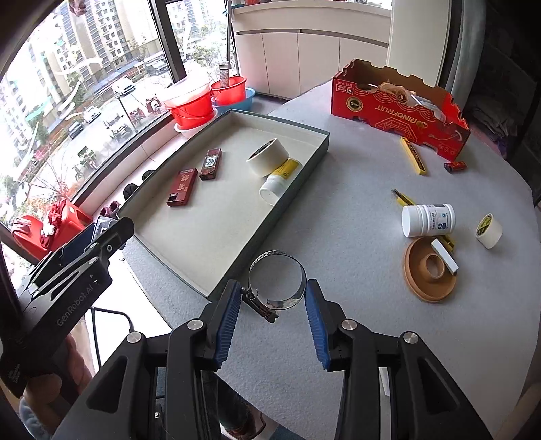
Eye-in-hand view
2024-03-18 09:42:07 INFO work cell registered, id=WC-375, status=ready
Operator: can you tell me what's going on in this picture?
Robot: black gripper fingers are over a grey table by a window, with a metal ring clamp near their tips and a shallow tray, a red cardboard box, tape rolls and other small items around.
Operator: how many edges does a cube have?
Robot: twelve edges
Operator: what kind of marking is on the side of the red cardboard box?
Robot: it has yellowish printed lettering and designs on it.
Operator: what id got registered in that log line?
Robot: the id is WC-375.
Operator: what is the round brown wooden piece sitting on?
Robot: it's sitting on the grey tabletop.
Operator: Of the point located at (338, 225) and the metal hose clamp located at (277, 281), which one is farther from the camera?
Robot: the point located at (338, 225)
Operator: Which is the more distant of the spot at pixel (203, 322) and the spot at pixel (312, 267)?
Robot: the spot at pixel (312, 267)
